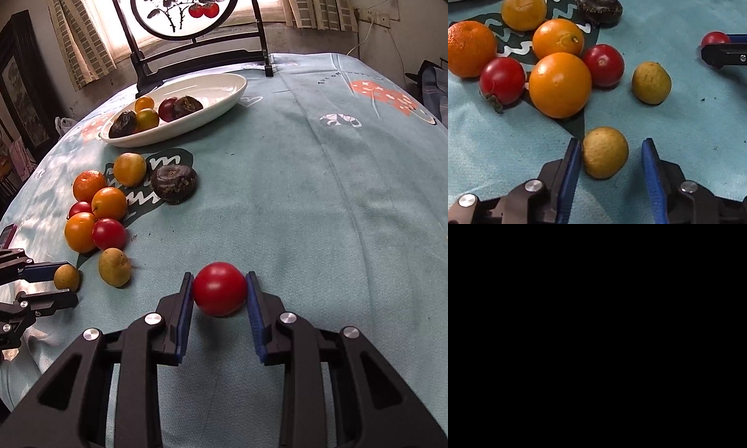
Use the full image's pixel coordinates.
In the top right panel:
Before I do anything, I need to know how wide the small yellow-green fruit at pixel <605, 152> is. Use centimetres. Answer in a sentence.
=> A grasp on the small yellow-green fruit at pixel <605, 152> requires a jaw opening of about 2.4 cm.
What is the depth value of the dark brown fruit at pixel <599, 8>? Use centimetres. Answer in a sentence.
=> From the lens, the dark brown fruit at pixel <599, 8> is about 18.7 cm away.
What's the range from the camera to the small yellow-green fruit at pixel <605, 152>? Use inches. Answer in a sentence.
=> The range from the camera to the small yellow-green fruit at pixel <605, 152> is 4.3 in.
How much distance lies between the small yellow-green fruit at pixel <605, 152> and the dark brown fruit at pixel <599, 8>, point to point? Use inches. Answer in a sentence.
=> The 3D distance between the small yellow-green fruit at pixel <605, 152> and the dark brown fruit at pixel <599, 8> comes to 5.0 in.
